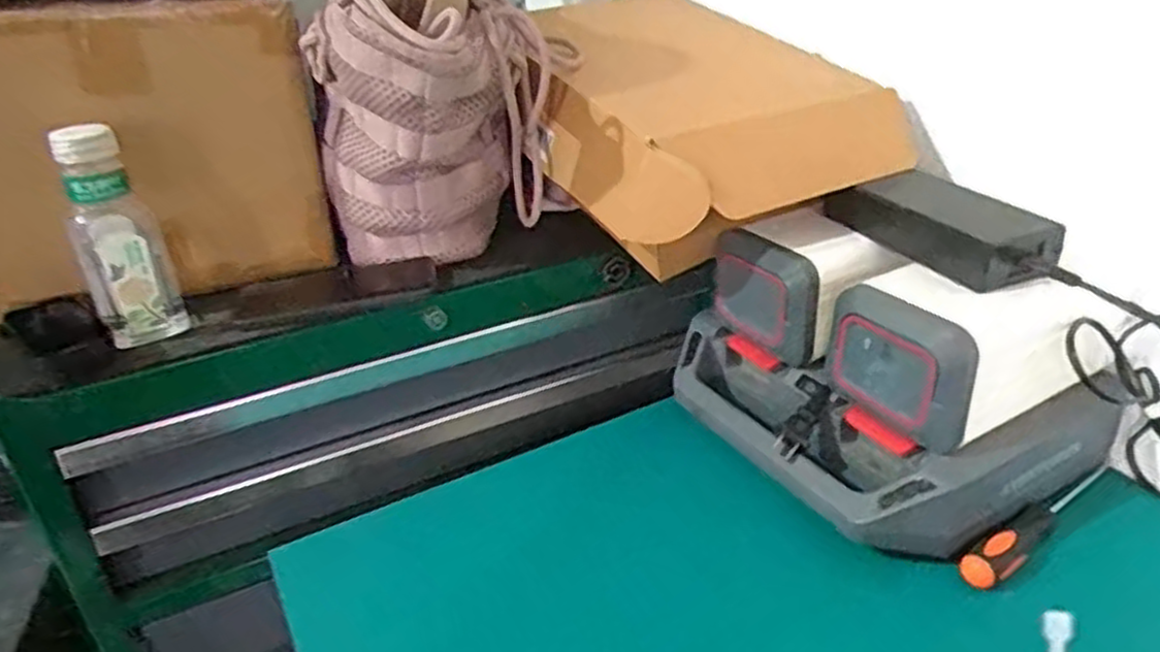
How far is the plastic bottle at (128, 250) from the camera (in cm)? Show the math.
Edge pixels: (76, 125), (153, 342)
True size across the view ≈ 17.2 cm
Size in the image = √((153 - 76)² + (342 - 125)²) = 230 px
Focal length ≈ 780 px
Distance from the camera = focal length × true size / size in the image = 780 × 17.2 / 230 = 58.3 cm
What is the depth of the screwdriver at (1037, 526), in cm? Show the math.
Edge pixels: (961, 578), (1105, 469)
True size across the view ≈ 12.8 cm
Size in the image = √((1105 - 961)² + (578 - 469)²) = 181 px
Distance from the camera = focal length × true size / size in the image = 780 × 12.8 / 181 = 55.2 cm
